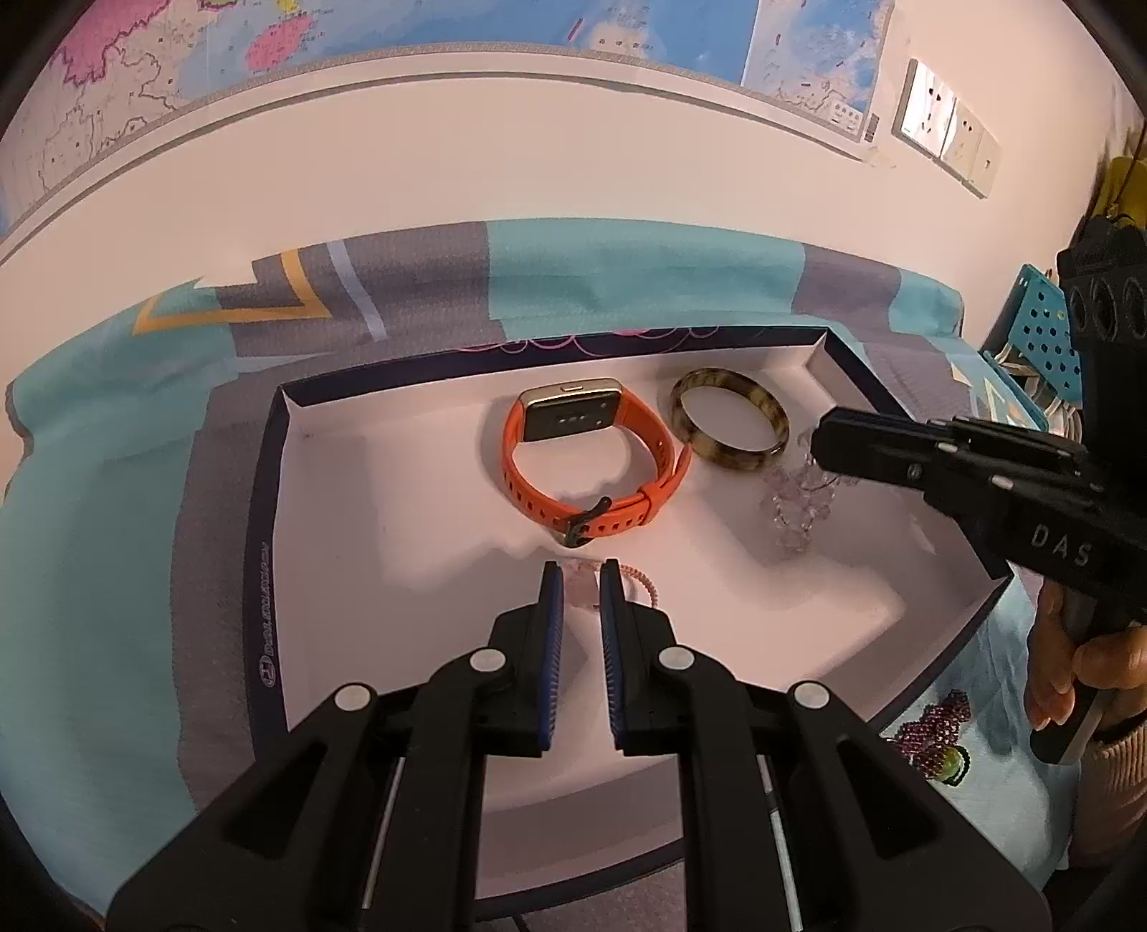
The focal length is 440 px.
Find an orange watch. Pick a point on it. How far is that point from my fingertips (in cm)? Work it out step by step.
Where the fingertips would meet: at (576, 577), depth: about 13.1 cm
Orange watch: at (563, 409), depth: about 17.2 cm
Forward = object depth - fingertip depth = 17.2 - 13.1 = 4.1 cm
Right of the fingertips: about -0.5 cm
Down from the fingertips: about -5.5 cm
Distance = sqrt(forward^2 + right^2 + down^2) = sqrt(4.1^2 + (-0.5)^2 + (-5.5)^2) = 6.9 cm
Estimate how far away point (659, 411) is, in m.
0.200
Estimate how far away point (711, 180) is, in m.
0.250
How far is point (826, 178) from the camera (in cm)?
26.2
